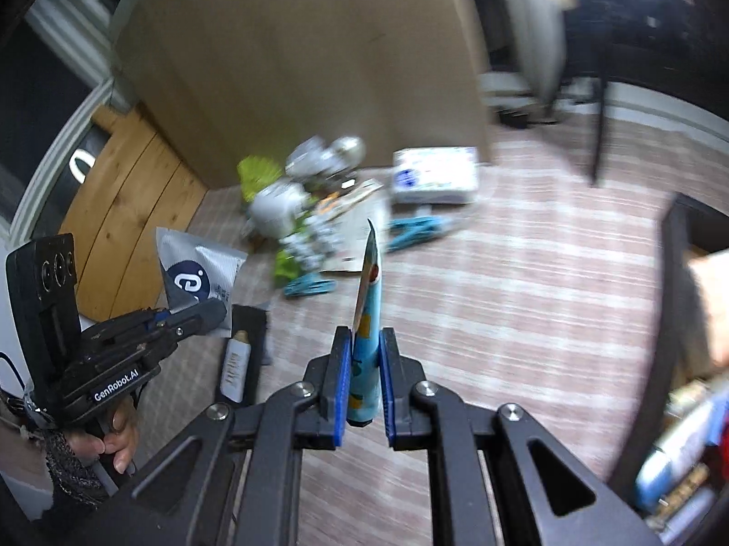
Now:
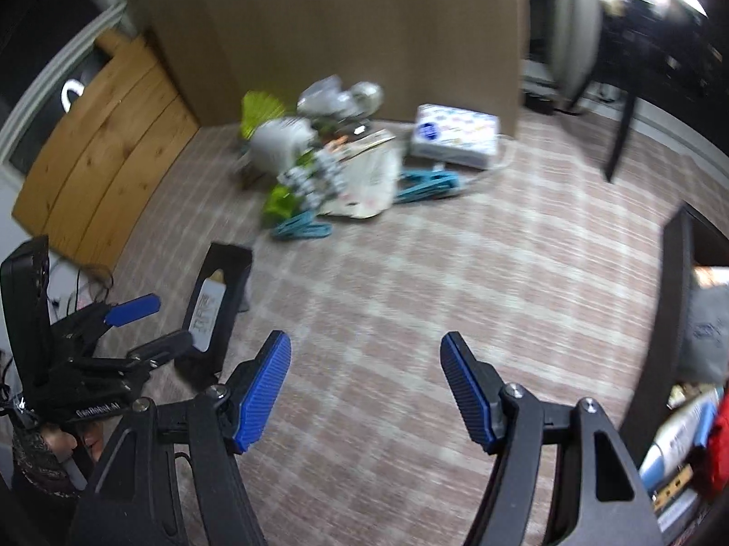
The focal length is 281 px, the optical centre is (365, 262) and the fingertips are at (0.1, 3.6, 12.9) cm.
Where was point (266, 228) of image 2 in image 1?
[278, 288]
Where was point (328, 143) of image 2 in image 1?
[321, 201]
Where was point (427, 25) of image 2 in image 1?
[387, 71]
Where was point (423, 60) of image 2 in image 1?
[391, 105]
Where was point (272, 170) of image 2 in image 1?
[273, 235]
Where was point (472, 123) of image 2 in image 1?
[447, 161]
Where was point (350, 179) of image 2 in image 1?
[343, 235]
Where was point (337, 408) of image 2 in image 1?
[355, 443]
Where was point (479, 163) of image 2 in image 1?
[460, 199]
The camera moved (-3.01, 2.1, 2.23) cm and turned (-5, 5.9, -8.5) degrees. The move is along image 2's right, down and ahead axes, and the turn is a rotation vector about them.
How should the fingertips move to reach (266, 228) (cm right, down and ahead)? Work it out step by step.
Match in image 1: (278, 288)
Lens distortion: too large to triangulate
Depth ≈ 27.4 cm
Right of the camera ≈ -10.2 cm
Down from the camera ≈ -3.5 cm
From the fingertips = (right, down, depth) − fingertips = (-10.2, -3.5, 27.4) − (0.1, 3.6, 12.9) = (-10.3, -7.1, 14.5) cm
Would the fingertips close on that exact spot? no
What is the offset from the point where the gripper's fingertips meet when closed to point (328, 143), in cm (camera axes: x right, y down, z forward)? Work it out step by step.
Match in image 1: (321, 201)
Lens distortion: small
Corrected for the turn = (321, 201) rotated by (5, -5.9, 8.5) degrees = (301, 165)
Shift in x = 301 − 328 = -27 px
Pixels from centre = 301 − 365 = -64 px
Depth = (focal length × move right − pixels from centre × move ahead) ÷ shift = (281 × (-3.01) − (-64) × 2.23) ÷ (-27) = (-845.81 − (-142.72)) ÷ (-27) = -703.09 ÷ (-27) = 26.0 cm
Right of the camera ≈ -3.7 cm
Down from the camera ≈ -11.8 cm
From the fingertips = (right, down, depth) − fingertips = (-3.7, -11.8, 26.0) − (0.1, 3.6, 12.9) = (-3.8, -15.4, 13.1) cm
Would the fingertips close on that exact spot? no
